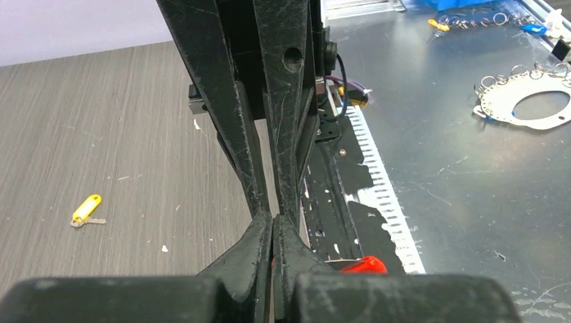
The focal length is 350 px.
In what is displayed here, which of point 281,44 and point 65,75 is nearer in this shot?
point 281,44

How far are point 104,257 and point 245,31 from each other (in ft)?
1.37

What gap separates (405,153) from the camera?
21.11 inches

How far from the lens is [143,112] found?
640mm

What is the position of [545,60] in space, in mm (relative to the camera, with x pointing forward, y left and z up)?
(646, -464, 179)

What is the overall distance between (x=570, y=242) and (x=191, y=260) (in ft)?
1.54

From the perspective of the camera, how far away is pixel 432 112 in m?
0.59

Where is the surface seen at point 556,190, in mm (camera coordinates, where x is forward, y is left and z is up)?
(477, -363, -39)

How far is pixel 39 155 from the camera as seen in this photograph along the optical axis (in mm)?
589

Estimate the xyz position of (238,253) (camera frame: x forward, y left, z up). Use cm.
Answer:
(9.7, 1.3, -2.5)

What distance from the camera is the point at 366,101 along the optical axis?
61.4 centimetres

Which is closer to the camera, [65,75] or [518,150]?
[518,150]

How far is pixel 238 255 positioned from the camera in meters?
0.10

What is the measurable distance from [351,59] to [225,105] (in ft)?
1.94

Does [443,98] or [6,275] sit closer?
[6,275]

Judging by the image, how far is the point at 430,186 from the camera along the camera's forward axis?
494 mm

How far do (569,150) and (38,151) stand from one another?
2.755 feet

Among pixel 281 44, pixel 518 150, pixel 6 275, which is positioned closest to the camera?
pixel 281 44

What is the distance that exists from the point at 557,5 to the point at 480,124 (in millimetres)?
2366

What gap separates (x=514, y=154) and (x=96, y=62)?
804 mm

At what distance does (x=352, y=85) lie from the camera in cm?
64.3

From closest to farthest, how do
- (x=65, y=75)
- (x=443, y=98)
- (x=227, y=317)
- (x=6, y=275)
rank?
(x=227, y=317)
(x=6, y=275)
(x=443, y=98)
(x=65, y=75)

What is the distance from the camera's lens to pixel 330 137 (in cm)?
56.0
